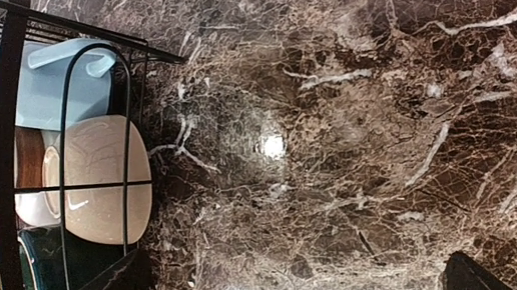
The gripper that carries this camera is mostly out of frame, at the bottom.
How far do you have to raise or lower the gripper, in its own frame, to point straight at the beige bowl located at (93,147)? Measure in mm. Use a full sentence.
The TCP, moving up or down in the gripper's frame to center on the beige bowl located at (93,147), needs to go 39 mm down.

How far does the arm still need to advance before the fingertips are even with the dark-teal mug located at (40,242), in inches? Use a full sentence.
The gripper's remaining advance to be level with the dark-teal mug located at (40,242) is 3.3 in.

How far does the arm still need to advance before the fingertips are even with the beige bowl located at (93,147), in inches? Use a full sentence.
The gripper's remaining advance to be level with the beige bowl located at (93,147) is 4.9 in.

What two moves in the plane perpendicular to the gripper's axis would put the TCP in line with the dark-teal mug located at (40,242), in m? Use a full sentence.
To line the gripper up with the dark-teal mug located at (40,242) in its own frame, it should move 0.219 m left and 0.114 m down.

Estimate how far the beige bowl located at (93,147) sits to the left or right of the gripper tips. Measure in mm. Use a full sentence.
Relative to the jaws, the side-to-side position of the beige bowl located at (93,147) is 152 mm left.

